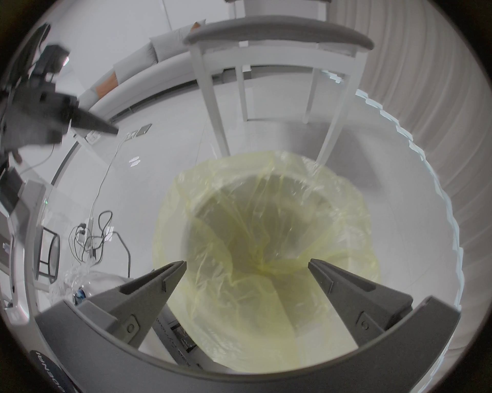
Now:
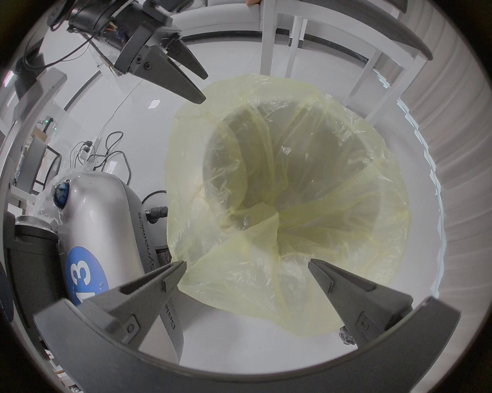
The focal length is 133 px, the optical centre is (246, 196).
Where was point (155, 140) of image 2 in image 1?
[142, 216]
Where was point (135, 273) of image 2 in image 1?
[160, 353]
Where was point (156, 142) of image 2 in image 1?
[144, 218]
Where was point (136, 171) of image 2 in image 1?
[134, 250]
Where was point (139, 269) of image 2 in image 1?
[162, 350]
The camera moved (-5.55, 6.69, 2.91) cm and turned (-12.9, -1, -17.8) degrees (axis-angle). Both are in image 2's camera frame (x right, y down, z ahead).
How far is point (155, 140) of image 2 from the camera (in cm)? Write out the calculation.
Match in image 1: (142, 216)
Lens distortion: too large to triangulate
Estimated depth ~ 43.9 cm
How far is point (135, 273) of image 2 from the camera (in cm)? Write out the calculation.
Match in image 1: (160, 353)
Lens distortion: too large to triangulate
Estimated depth ~ 11.2 cm
